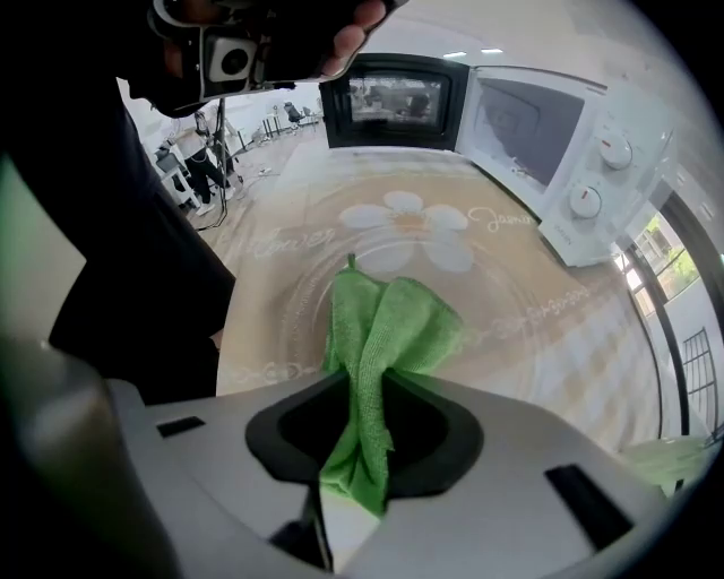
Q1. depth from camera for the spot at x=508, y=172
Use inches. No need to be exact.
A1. Around 10 inches.

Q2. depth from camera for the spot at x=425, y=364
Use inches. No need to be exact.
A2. Around 4 inches.

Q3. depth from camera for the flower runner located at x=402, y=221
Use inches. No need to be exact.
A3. Around 8 inches.

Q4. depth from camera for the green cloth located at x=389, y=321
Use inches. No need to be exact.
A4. Around 5 inches.

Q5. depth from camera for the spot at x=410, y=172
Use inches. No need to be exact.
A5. Around 12 inches.

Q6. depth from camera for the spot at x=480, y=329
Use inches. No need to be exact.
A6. Around 5 inches.

